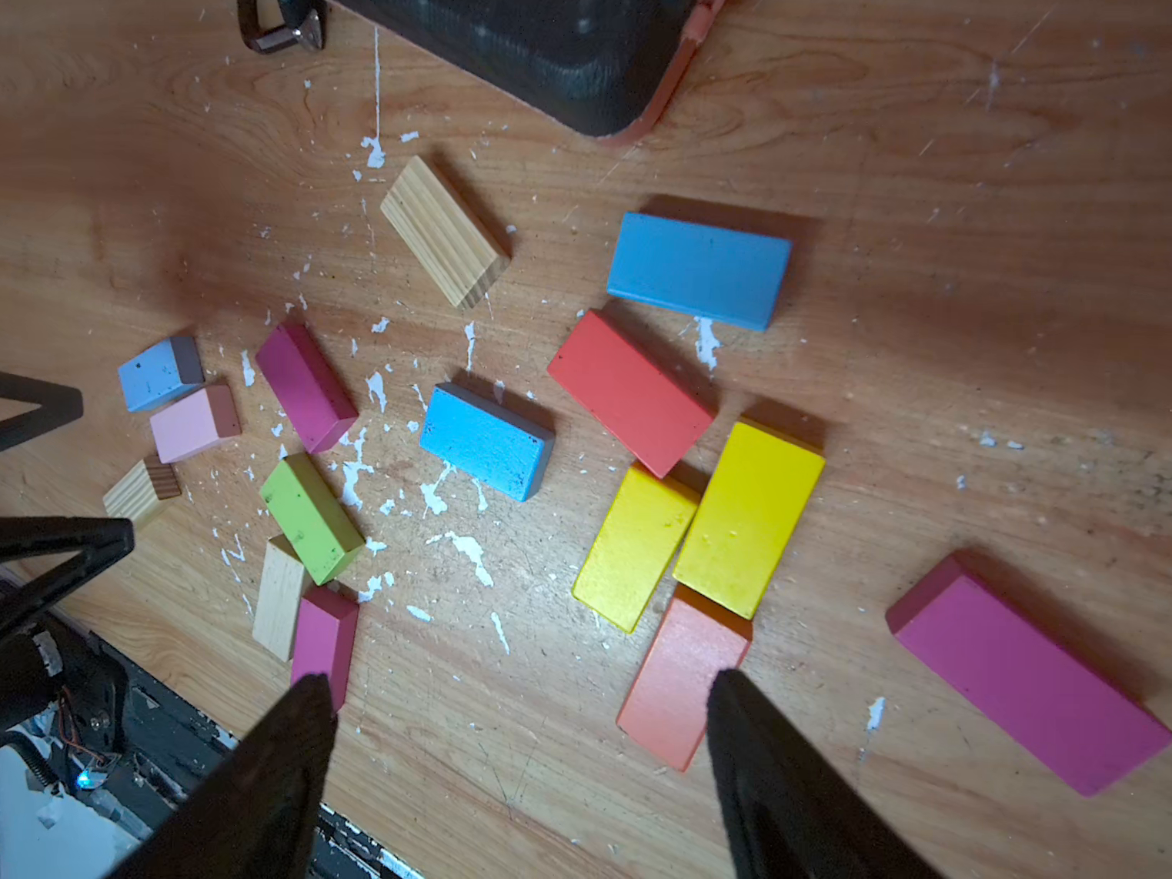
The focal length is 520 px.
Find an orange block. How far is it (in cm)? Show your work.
Pixel: (668, 674)
Endpoints: (646, 749), (719, 605)
Size in the image = √((719 − 646)² + (749 − 605)²) = 161 px
True size ≈ 6.4 cm
Depth = focal length × true size ÷ size in the image = 520 × 6.4 ÷ 161 = 20.7 cm
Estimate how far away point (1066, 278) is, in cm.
15.4
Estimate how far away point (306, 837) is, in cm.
8.4
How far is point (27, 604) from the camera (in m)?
0.19
